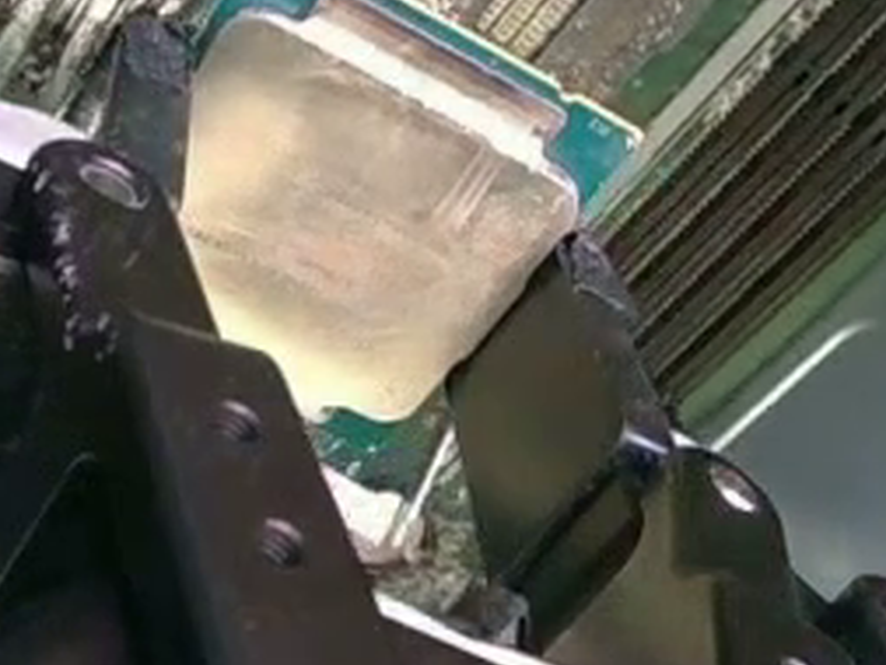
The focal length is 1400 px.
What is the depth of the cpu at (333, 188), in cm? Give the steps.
Physical size ~ 4.1 cm
Opposite edges: (189, 102), (514, 296)
Size in the image = sqrt((514 - 189)**2 + (296 - 102)**2) = 378 px
Depth = focal length * physical size / size in the image = 1400 * 4.1 / 378 = 15.2 cm
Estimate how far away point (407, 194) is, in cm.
14.3
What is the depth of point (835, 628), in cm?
11.0
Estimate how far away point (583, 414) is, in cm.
13.2
